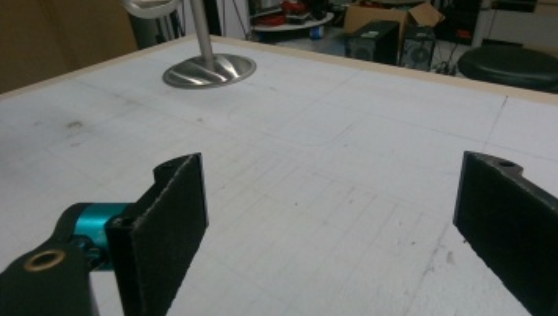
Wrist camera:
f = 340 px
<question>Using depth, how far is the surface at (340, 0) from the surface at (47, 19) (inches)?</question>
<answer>107.5 in.</answer>
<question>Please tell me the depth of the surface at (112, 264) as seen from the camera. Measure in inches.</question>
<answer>2.8 in.</answer>
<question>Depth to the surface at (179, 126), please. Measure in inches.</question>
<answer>15.9 in.</answer>
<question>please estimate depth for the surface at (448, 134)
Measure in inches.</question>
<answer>13.7 in.</answer>
